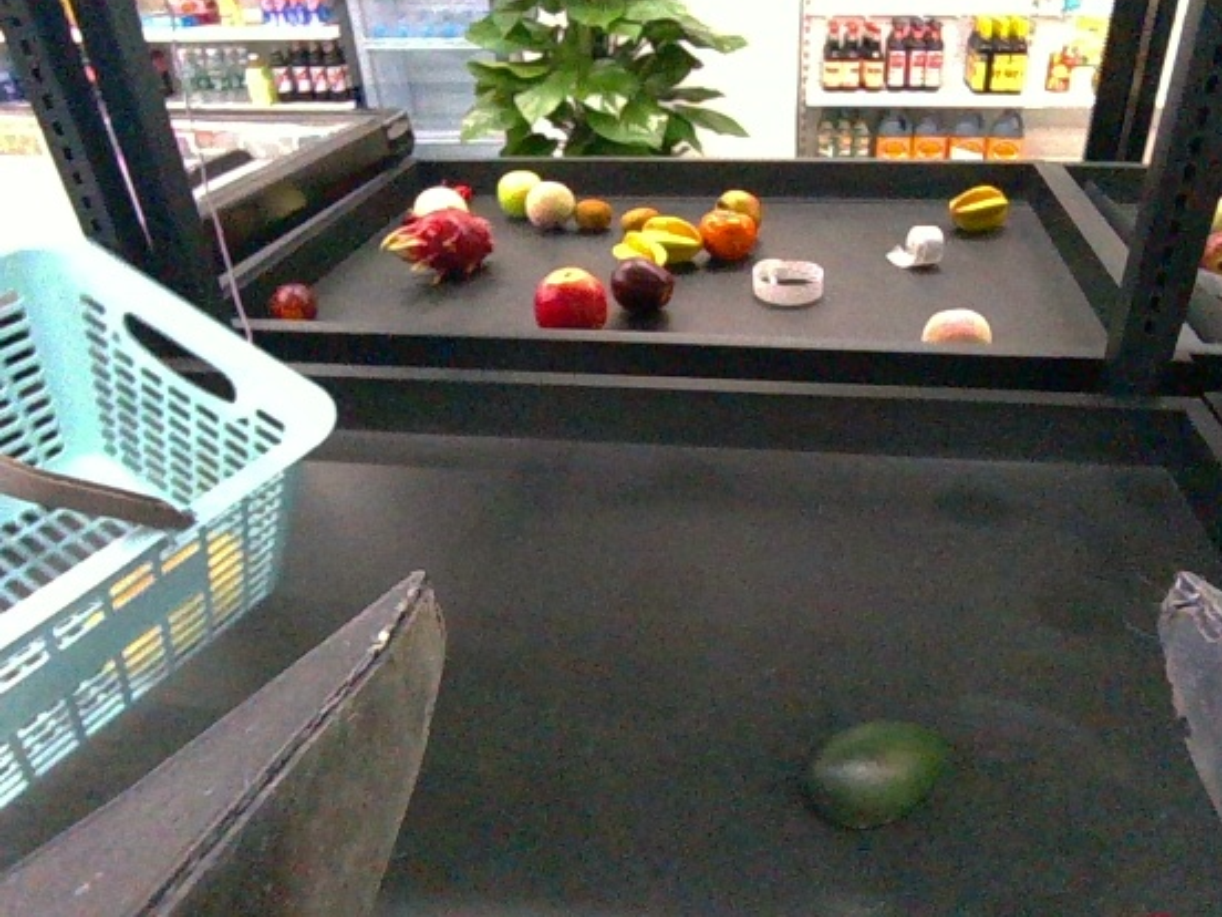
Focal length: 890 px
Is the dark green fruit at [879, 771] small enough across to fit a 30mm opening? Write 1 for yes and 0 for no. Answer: 0
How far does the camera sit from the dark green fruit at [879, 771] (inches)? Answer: 20.8
